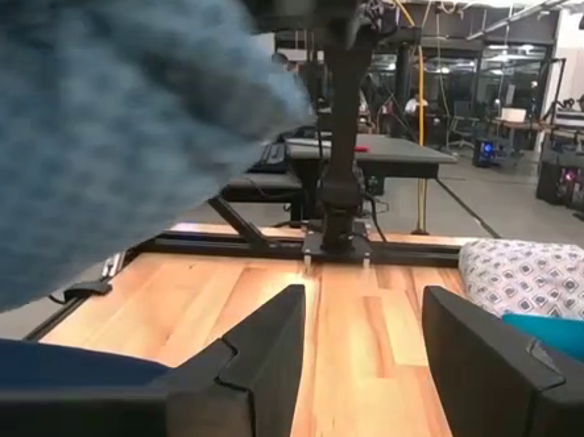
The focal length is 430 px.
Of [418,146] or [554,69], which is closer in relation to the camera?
[418,146]

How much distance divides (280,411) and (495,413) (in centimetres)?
3.7

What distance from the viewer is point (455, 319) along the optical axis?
0.081 metres

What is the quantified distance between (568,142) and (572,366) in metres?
5.458

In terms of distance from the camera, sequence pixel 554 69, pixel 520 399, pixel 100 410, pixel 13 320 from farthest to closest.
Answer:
pixel 554 69, pixel 13 320, pixel 520 399, pixel 100 410

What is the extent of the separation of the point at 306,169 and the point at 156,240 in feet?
1.616

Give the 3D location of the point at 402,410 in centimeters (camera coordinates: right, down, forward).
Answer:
(11.1, 19.2, 41.6)

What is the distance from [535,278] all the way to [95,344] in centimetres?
57.5

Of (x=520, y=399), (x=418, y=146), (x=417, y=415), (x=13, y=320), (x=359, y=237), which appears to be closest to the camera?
(x=520, y=399)

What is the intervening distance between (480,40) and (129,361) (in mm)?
5857

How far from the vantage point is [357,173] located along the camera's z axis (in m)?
0.743

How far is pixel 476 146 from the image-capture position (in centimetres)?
542.3

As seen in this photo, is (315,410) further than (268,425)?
Yes

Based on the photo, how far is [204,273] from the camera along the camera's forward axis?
725 millimetres

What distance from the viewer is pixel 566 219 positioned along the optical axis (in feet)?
13.190

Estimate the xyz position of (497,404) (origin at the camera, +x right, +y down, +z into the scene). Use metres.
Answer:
(0.033, 0.030, 0.065)

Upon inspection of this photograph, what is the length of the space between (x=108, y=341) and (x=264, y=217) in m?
0.614

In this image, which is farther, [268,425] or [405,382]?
[405,382]

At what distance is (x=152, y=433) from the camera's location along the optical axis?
0.036 meters

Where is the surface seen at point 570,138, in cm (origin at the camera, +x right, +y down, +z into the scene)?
(308.0, -88.7, 449.0)

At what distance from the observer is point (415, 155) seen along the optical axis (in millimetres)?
1177

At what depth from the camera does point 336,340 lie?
21.07 inches

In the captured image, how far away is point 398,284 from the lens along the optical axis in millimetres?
691
